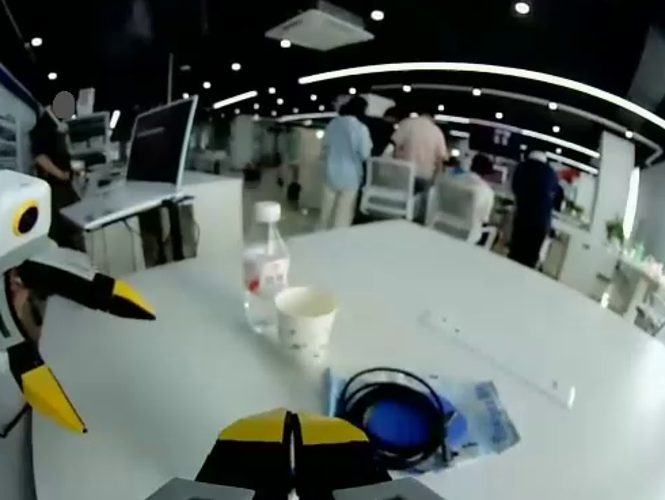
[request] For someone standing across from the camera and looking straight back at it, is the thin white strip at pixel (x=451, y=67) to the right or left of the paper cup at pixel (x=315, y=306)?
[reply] Left.
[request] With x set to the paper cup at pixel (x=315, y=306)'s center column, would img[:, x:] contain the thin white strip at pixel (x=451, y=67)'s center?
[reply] Yes.
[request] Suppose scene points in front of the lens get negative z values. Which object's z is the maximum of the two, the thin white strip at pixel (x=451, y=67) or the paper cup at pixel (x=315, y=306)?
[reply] The paper cup.
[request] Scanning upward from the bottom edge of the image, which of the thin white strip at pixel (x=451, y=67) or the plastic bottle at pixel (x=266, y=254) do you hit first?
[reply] The plastic bottle.
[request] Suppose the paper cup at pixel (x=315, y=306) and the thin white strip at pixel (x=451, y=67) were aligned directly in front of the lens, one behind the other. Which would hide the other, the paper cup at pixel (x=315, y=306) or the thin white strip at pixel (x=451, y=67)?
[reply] The paper cup.
